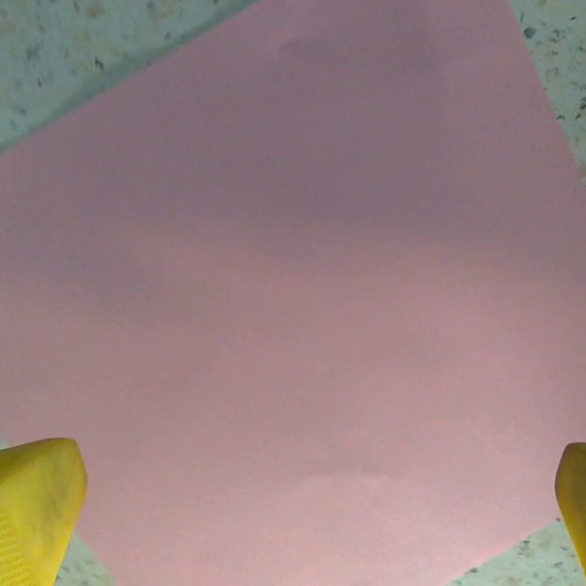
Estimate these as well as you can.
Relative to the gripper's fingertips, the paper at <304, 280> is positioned 0.4 cm to the left, 1.0 cm up and 6.4 cm forward.
